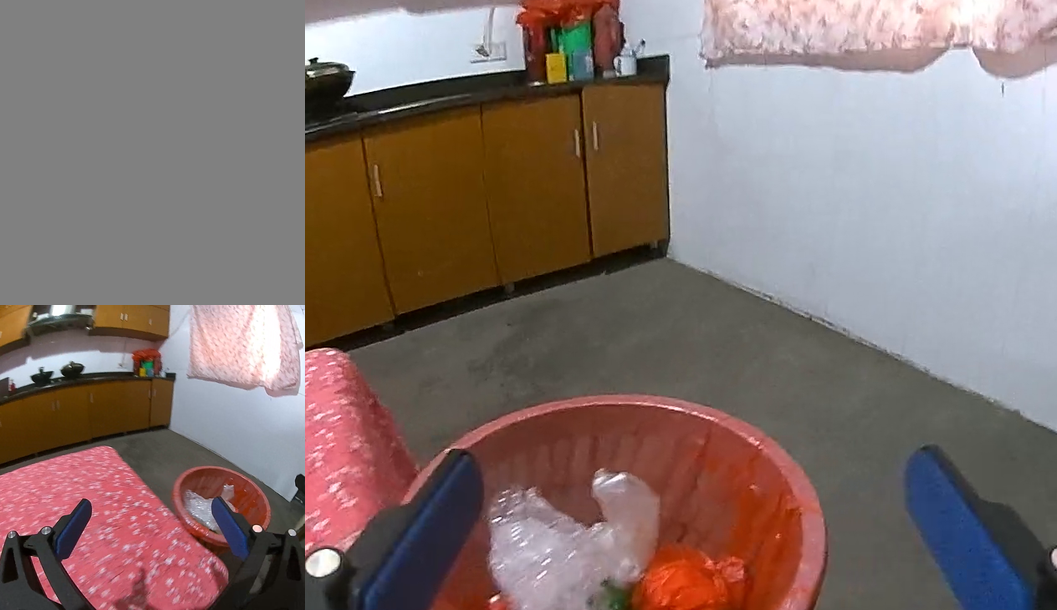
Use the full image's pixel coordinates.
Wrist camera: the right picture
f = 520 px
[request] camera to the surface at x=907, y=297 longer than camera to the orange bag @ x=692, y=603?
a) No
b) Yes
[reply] b
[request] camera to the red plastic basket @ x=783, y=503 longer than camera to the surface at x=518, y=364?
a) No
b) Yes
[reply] a
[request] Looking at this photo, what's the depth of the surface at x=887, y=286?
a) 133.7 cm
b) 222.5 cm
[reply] a
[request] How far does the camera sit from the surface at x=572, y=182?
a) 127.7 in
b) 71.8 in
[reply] b
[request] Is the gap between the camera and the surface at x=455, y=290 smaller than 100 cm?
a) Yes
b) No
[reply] b
